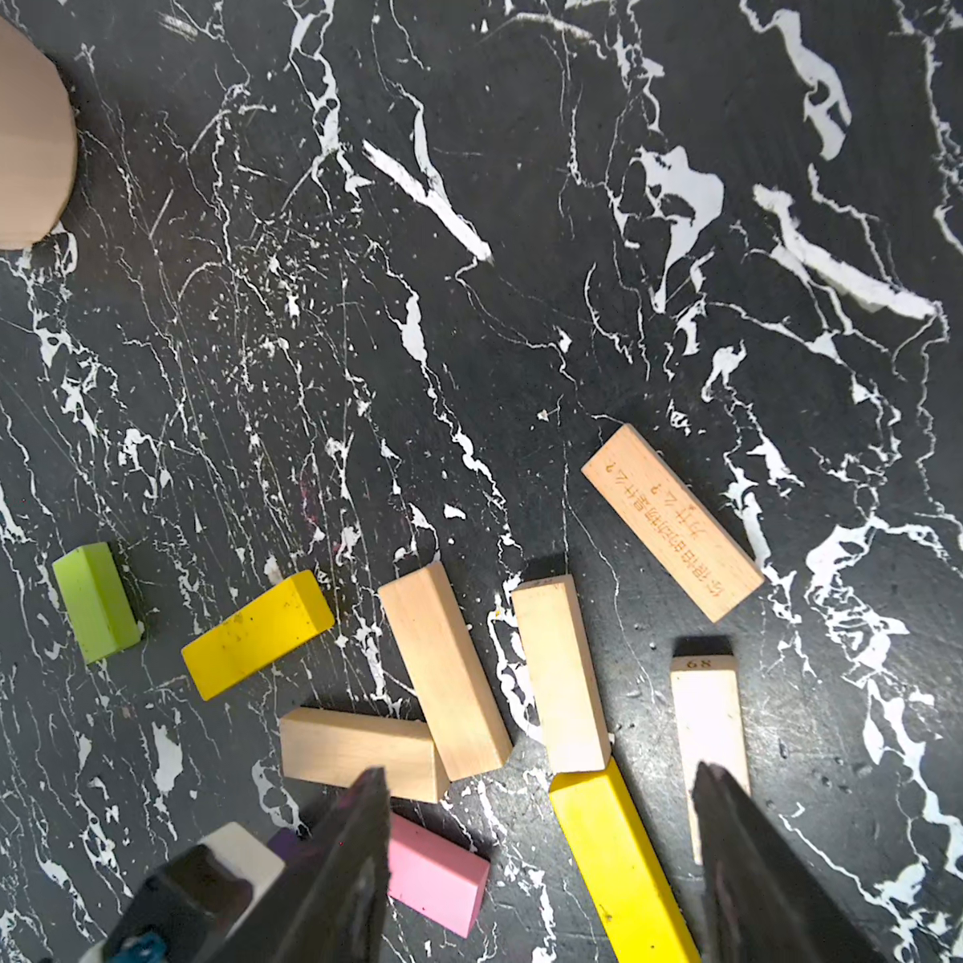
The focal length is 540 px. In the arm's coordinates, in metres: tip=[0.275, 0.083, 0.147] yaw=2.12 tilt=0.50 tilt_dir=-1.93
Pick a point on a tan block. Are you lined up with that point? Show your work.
Tan block: at (717, 573)
Spot straight below the gripper: (655, 592)
Gap right in the image ≈ 0.024 m
Gap up in the image ≈ 0.013 m
Image right, in the arm's axes = (cos(yaw), sin(yaw)) = (cos(2.12), sin(2.12)) = (-0.522, 0.853)
Image up, in the arm's axes = (-sin(yaw), cos(yaw)) = (-0.853, -0.522)
Move = gap right × image right + gap up × image up = 0.024 × (-0.522, 0.853) + 0.013 × (-0.853, -0.522) = (-0.024, 0.014) m
New position = tip + move = (0.275, 0.083) + (-0.024, 0.014) = (0.251, 0.097) m
Distance to move = √((-0.024)² + 0.014²) = 0.028 m
Lined up (within 0.02 m)? 0.028 ≥ 0.02, so no
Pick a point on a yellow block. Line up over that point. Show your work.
Yellow block: at (594, 807)
Spot straight below the gripper: (655, 592)
Gap right in the image ≈ -0.021 m
Gap up in the image ≈ -0.084 m
Image right, in the arm's axes = (cos(yaw), sin(yaw)) = (cos(2.12), sin(2.12)) = (-0.522, 0.853)
Image up, in the arm's axes = (-sin(yaw), cos(yaw)) = (-0.853, -0.522)
Move = gap right × image right + gap up × image up = -0.021 × (-0.522, 0.853) + (-0.084) × (-0.853, -0.522) = (0.083, 0.026) m
New position = tip + move = (0.275, 0.083) + (0.083, 0.026) = (0.358, 0.109) m
Distance to move = √(0.083² + 0.026²) = 0.087 m
Lined up to begin with (within 0.02 m)? 0.087 ≥ 0.02, so no
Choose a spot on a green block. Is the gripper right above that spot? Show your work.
Green block: at (107, 630)
Spot straight below the gripper: (655, 592)
Gap right in the image ≈ -0.308 m
Gap up in the image ≈ -0.044 m
Image right, in the arm's axes = (cos(yaw), sin(yaw)) = (cos(2.12), sin(2.12)) = (-0.522, 0.853)
Image up, in the arm's axes = (-sin(yaw), cos(yaw)) = (-0.853, -0.522)
Move = gap right × image right + gap up × image up = -0.308 × (-0.522, 0.853) + (-0.044) × (-0.853, -0.522) = (0.198, -0.240) m
New position = tip + move = (0.275, 0.083) + (0.198, -0.240) = (0.473, -0.157) m
Distance to move = √(0.198² + (-0.240)²) = 0.311 m
Lined up (within 0.02 m)? 0.311 ≥ 0.02, so no
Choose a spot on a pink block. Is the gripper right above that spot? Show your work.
Pink block: at (438, 874)
Spot straight below the gripper: (655, 592)
Gap right in the image ≈ -0.097 m
Gap up in the image ≈ -0.132 m
Image right, in the arm's axes = (cos(yaw), sin(yaw)) = (cos(2.12), sin(2.12)) = (-0.522, 0.853)
Image up, in the arm's axes = (-sin(yaw), cos(yaw)) = (-0.853, -0.522)
Move = gap right × image right + gap up × image up = -0.097 × (-0.522, 0.853) + (-0.132) × (-0.853, -0.522) = (0.163, -0.014) m
New position = tip + move = (0.275, 0.083) + (0.163, -0.014) = (0.438, 0.069) m
Distance to move = √(0.163² + (-0.014)²) = 0.164 m
Lined up (within 0.02 m)? 0.164 ≥ 0.02, so no
